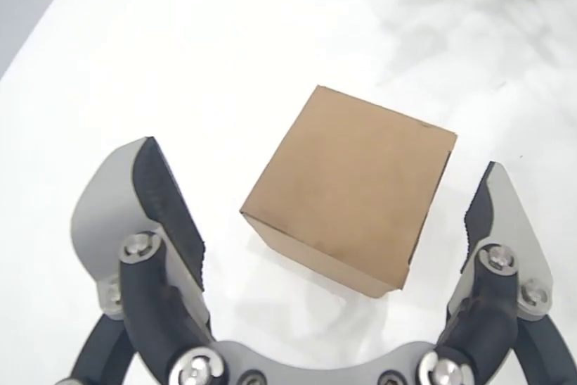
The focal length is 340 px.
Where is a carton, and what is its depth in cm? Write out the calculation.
Location: (350, 192)
Edge pixels: (267, 162), (425, 220)
Apparent span = sqrt((425 - 267)^2 + (220 - 162)^2) = 168 px
Actual span ≈ 7.9 cm
Distance from the camera = focal length * actual span / apparent span = 340 * 7.9 / 168 = 16.0 cm
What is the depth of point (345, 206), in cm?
15.5
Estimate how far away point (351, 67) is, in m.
0.29
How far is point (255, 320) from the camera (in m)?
0.20
